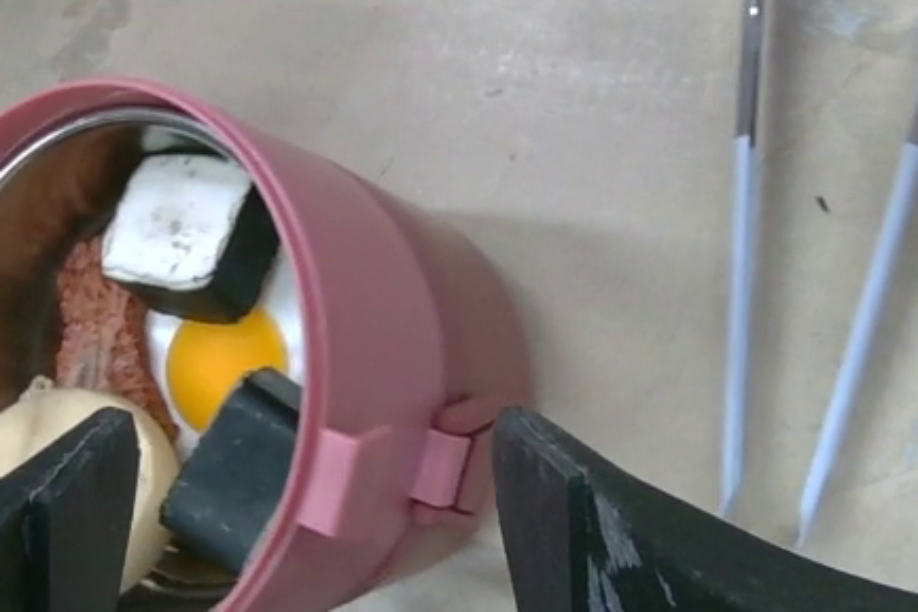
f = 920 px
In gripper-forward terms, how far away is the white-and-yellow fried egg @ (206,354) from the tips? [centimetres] around 7.8 centimetres
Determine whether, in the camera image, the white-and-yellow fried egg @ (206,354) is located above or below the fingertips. above
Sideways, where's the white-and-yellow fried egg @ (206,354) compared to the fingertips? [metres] left 0.031 metres
